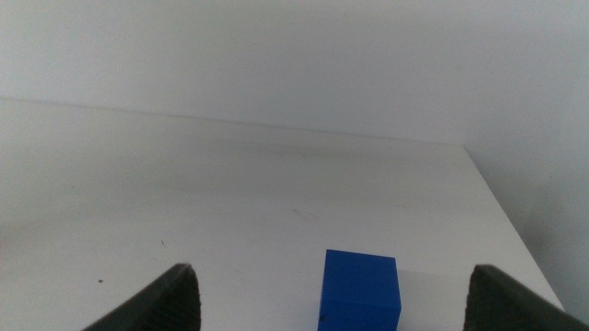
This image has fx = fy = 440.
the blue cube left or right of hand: Right
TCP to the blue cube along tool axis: 12.4 centimeters
